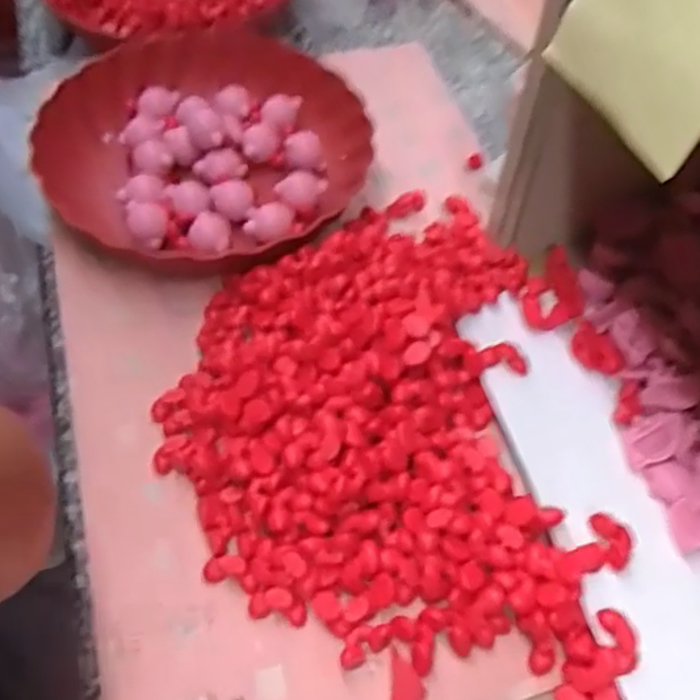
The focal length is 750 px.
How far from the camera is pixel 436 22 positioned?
724 mm

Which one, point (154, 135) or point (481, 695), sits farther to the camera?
point (154, 135)

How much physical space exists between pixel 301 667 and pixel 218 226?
1.006 ft

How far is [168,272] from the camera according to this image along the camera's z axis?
52.4cm

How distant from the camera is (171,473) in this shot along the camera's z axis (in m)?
0.446

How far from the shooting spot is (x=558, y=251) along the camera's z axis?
52.7 cm

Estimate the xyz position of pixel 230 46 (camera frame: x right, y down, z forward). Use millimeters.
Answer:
(-103, -261, 650)

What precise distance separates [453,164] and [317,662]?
1.303 ft

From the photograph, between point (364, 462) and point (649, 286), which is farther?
point (649, 286)

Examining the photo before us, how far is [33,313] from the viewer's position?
47.38 inches

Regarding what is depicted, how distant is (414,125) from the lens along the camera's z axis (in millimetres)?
651

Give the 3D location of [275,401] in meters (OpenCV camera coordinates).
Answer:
(-0.044, 0.030, 0.444)

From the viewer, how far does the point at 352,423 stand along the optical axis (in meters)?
0.433

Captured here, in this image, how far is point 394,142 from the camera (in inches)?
25.10

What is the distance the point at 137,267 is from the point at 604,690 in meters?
0.390

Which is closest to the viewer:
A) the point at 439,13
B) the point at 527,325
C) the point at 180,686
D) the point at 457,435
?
the point at 180,686

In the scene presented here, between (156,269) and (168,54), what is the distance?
0.238 m

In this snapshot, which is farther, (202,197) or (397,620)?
(202,197)

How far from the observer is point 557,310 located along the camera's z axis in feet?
1.622

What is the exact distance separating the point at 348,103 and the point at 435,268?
0.610ft

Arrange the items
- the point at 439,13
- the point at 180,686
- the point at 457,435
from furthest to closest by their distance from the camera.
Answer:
1. the point at 439,13
2. the point at 457,435
3. the point at 180,686

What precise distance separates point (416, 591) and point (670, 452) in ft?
0.542

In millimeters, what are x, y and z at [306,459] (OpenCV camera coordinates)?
(-24, 60, 417)
